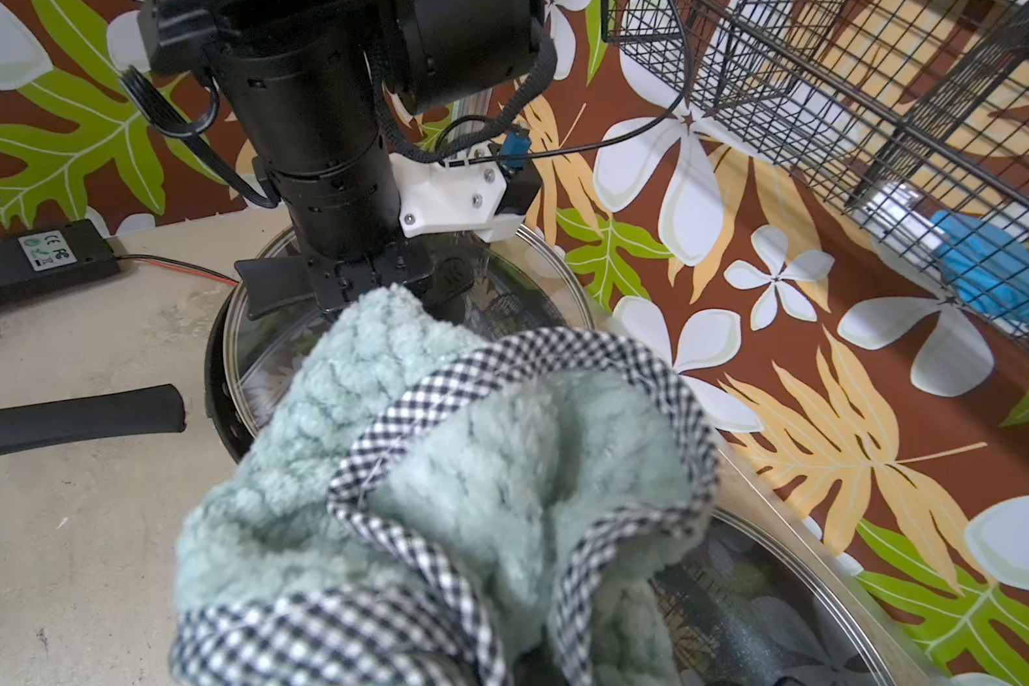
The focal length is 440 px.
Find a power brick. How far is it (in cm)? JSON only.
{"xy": [6, 268], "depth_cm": 39.2}
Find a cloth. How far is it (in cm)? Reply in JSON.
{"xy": [459, 485], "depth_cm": 7.8}
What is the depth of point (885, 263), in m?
0.372
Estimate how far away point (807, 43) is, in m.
0.360
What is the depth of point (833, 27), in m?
0.344
